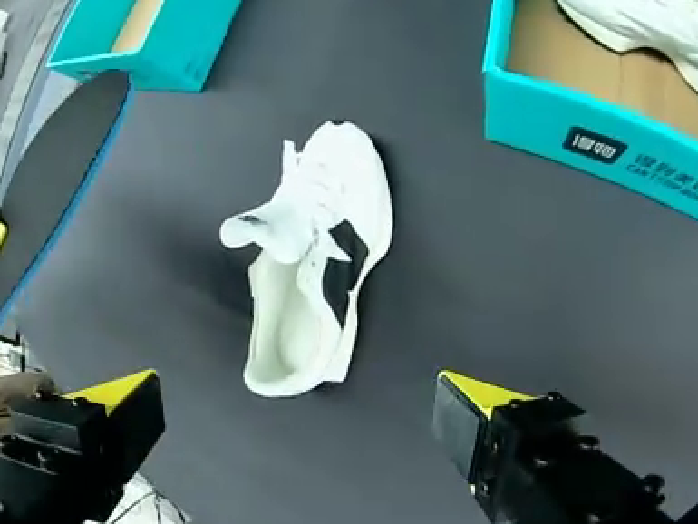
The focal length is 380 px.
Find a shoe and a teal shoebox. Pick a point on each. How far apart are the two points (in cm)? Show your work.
Shoe: pixel (321, 232), depth ≈ 34.1 cm
Teal shoebox: pixel (539, 109), depth ≈ 25.5 cm
Offset in the image plane ≈ 20.3 cm
Depth offset = 34.1 - 25.5 = 8.6 cm
Straight-line distance = √(offset in the image plane² + depth offset²) = √(20.3² + 8.6²) = 22.0 cm
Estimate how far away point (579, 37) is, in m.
0.31
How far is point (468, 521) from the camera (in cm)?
31.7
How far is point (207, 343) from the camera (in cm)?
49.7
